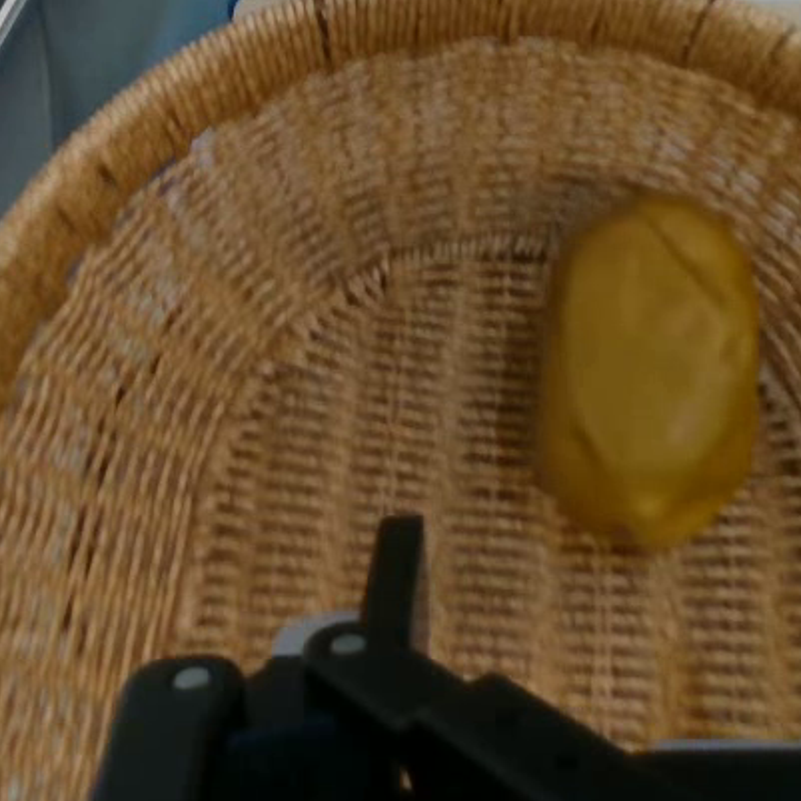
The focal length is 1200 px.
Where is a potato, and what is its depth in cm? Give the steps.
Position in the image: (652, 372)
Edges: (647, 192), (647, 552)
Size in the image = 552 - 192 = 360 px
True size ≈ 8.9 cm
Distance from the camera = focal length * true size / size in the image = 1200 * 8.9 / 360 = 29.7 cm
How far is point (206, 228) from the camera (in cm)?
33.5
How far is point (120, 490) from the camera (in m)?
0.322
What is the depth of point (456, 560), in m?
0.319
